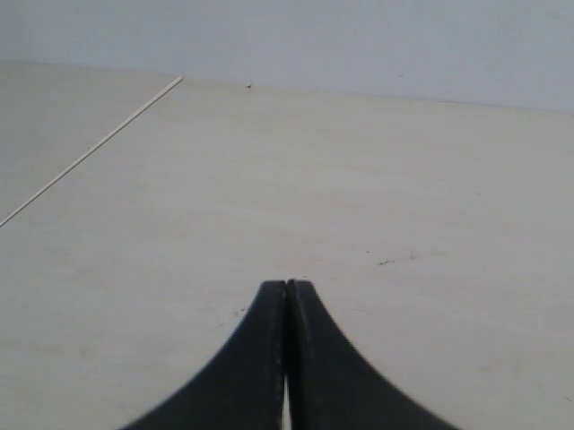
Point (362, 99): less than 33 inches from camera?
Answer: Yes
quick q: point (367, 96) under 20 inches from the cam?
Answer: No
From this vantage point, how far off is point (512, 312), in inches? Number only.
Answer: 12.9
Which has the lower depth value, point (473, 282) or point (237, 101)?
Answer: point (473, 282)
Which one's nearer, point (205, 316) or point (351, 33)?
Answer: point (205, 316)
